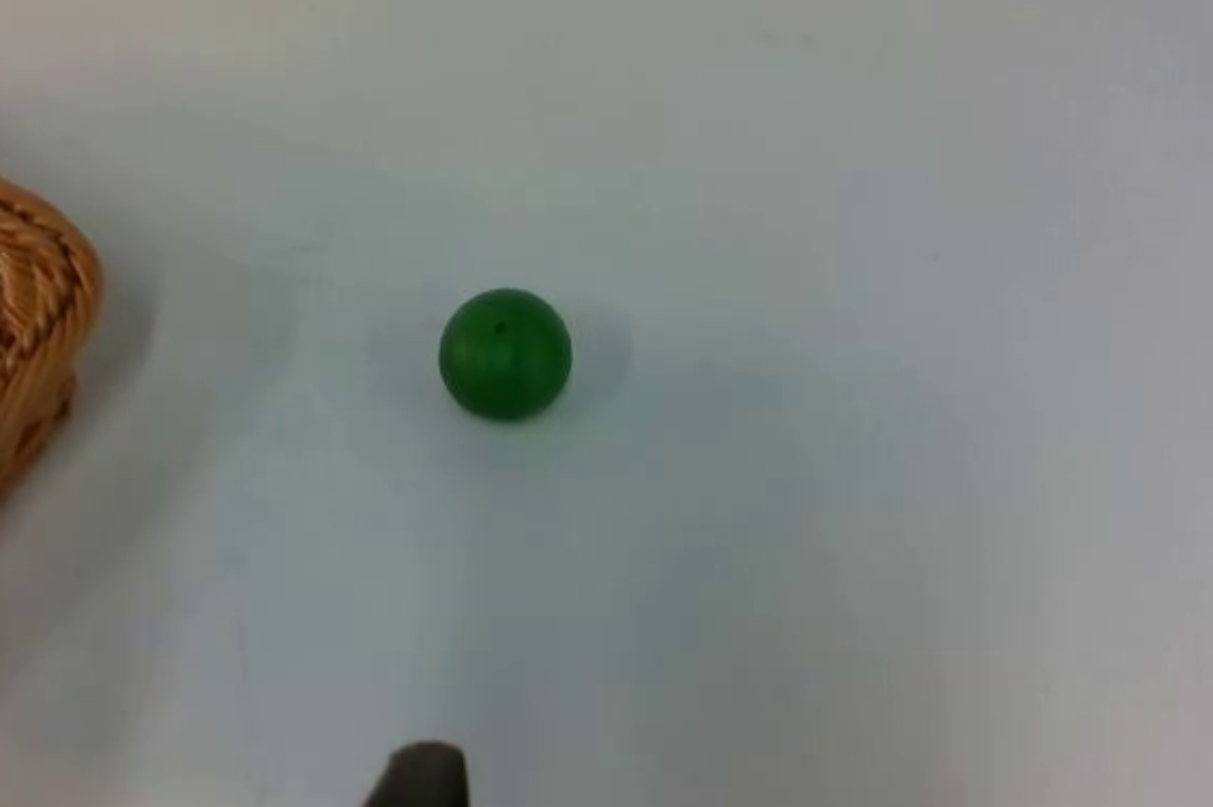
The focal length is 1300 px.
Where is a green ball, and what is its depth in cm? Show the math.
Position in the image: (505, 357)
Edge pixels: (439, 355), (572, 355)
Apparent span = 572 - 439 = 133 px
Actual span ≈ 4.4 cm
Distance = focal length · actual span / apparent span = 1300 · 4.4 / 133 = 43.0 cm
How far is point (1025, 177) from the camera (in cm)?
48.5
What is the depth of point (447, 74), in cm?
52.2
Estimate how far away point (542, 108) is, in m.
0.512
